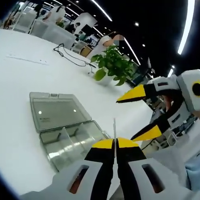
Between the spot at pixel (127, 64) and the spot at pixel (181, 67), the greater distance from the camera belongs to the spot at pixel (181, 67).
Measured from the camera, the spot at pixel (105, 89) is 670 mm away.
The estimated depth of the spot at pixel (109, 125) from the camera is 348 mm.
